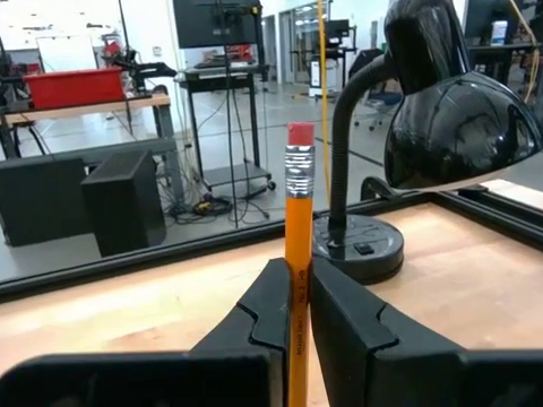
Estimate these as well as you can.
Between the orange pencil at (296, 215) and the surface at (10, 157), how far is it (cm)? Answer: approx. 298.8 centimetres
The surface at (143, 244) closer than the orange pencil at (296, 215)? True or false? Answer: false
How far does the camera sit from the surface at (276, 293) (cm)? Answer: approx. 8.1 centimetres
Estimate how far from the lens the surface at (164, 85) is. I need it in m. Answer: approx. 2.733 metres
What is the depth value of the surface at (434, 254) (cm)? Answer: approx. 45.3 centimetres
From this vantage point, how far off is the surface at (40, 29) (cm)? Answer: approx. 419.1 centimetres
